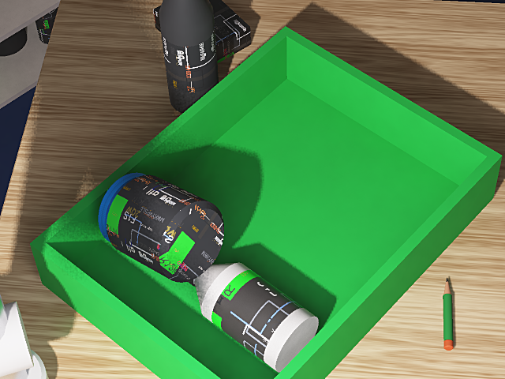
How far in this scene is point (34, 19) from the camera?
243.0cm

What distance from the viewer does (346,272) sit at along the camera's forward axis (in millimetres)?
1283

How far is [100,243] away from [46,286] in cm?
7.6

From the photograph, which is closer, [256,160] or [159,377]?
[159,377]

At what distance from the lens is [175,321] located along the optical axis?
125.2cm

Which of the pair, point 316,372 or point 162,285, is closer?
point 316,372

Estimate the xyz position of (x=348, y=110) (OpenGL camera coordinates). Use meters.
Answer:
(0.111, 0.091, -1.406)

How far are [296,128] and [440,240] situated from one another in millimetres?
235

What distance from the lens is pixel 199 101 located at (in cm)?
133.9

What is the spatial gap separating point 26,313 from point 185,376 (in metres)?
0.21

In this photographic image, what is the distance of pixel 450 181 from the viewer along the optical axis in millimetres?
1351

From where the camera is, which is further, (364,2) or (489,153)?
(364,2)

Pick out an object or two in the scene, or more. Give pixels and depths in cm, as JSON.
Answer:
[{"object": "bottle", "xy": [255, 313], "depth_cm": 118.1}]

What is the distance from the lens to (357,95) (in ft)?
4.50

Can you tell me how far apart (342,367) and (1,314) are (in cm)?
34.6

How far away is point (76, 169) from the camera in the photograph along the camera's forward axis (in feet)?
4.53

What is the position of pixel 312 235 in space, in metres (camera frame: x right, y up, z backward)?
(0.064, -0.050, -1.313)

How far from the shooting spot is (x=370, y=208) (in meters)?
1.33
